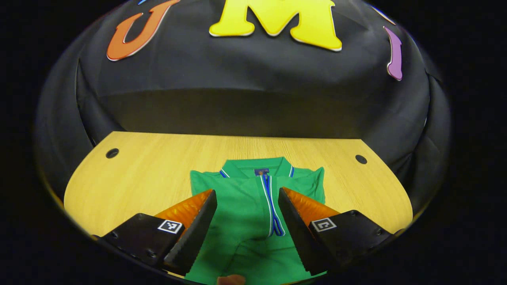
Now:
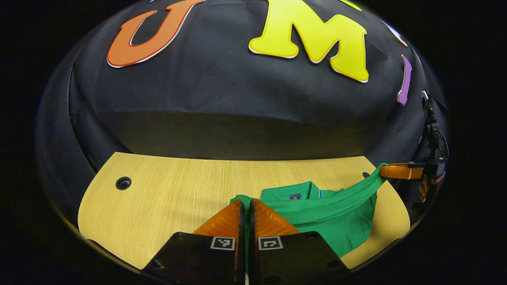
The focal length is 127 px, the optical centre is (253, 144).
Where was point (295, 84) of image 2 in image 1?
[253, 56]
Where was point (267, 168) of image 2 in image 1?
[239, 143]
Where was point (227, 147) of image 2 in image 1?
[199, 120]
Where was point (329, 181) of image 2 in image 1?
[310, 159]
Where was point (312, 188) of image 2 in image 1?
[283, 164]
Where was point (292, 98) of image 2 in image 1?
[252, 68]
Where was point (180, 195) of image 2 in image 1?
[153, 163]
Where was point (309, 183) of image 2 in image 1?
[282, 158]
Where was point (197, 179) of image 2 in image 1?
[171, 151]
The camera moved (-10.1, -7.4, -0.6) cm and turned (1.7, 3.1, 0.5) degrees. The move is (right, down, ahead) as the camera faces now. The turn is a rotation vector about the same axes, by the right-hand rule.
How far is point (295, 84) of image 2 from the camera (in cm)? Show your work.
Match in image 1: (253, 56)
Lens distortion: too large to triangulate
Estimated depth ≈ 22.7 cm
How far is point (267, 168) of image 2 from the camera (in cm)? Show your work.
Match in image 1: (239, 143)
Lens distortion: small
Corrected for the turn = (239, 143) rotated by (-1.7, -3.1, -0.5) degrees = (232, 147)
Parallax in x = 232 − 267 = -35 px
Pixels from centre = 232 − 253 = -21 px
Depth = (focal length × move right − pixels from centre × move ahead) / parallax = (127 × (-10.1) − (-21) × (-0.6)) / (-35) = (-1282.7 − 12.6) / (-35) = -1295.3 / (-35) = 37.0 cm
